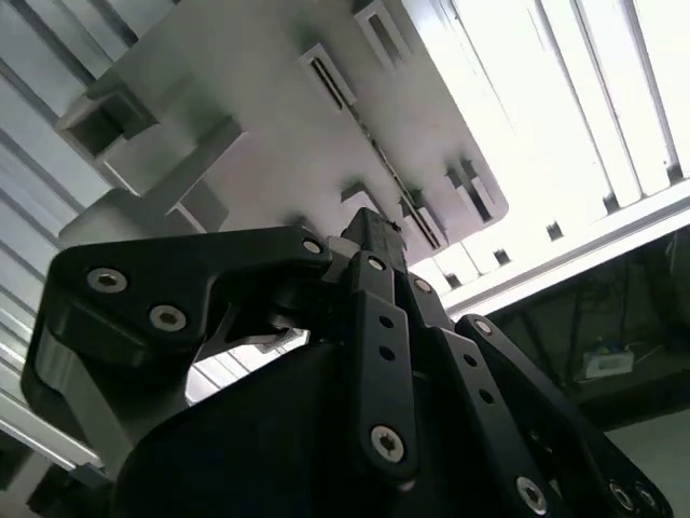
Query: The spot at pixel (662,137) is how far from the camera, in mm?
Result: Depth: 265 mm.
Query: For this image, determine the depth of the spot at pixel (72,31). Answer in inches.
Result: Roughly 10 in from the viewpoint.
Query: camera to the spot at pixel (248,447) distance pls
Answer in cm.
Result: It's 6 cm away.
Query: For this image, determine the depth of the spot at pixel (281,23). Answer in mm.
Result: The spot at pixel (281,23) sits about 235 mm away.
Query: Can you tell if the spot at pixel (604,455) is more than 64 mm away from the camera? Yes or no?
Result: yes
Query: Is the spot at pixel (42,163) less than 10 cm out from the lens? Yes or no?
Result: no
